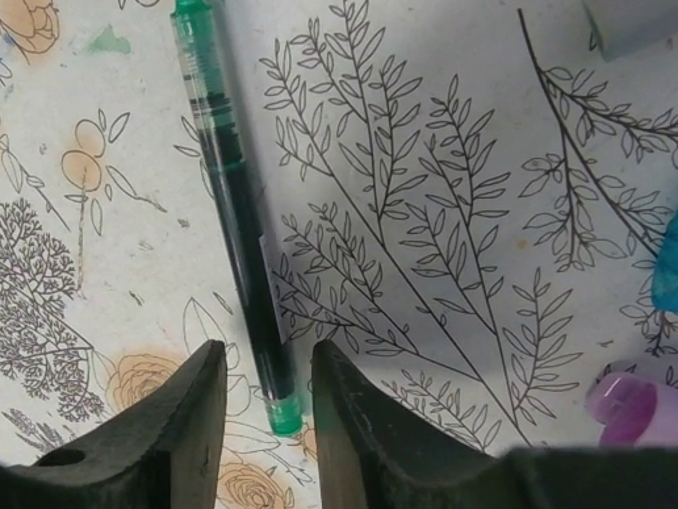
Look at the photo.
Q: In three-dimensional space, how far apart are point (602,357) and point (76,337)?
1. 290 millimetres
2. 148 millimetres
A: 2
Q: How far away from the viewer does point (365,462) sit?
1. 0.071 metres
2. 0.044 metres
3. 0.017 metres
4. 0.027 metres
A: 1
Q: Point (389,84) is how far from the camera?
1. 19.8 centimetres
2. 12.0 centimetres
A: 2
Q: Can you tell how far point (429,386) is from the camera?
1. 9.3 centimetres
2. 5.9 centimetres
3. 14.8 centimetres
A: 3
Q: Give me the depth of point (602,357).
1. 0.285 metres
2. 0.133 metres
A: 2
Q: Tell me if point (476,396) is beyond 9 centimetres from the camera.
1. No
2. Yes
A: 2
